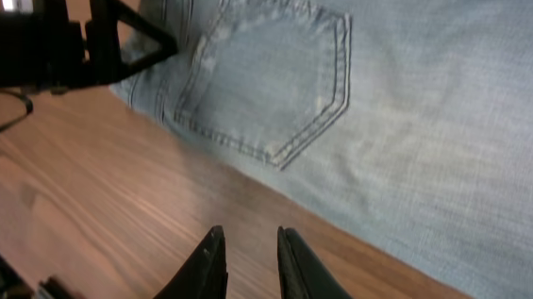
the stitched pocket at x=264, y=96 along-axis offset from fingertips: 16.9 centimetres.
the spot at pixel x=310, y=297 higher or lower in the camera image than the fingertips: Lower.
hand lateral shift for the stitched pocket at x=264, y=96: 0.4 centimetres to the right.
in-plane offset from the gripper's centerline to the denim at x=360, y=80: 7.4 centimetres to the right / 1.0 centimetres up.
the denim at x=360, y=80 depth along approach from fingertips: 14.7 centimetres.
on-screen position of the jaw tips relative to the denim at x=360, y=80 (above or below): Below.
